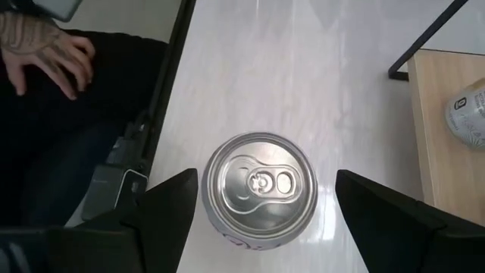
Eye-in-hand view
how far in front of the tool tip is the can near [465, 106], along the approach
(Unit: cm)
roughly 10.0 cm
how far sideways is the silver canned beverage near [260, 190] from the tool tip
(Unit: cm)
0.4 cm to the left
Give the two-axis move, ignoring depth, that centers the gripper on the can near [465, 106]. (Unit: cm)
16.9 cm to the right / 1.0 cm up
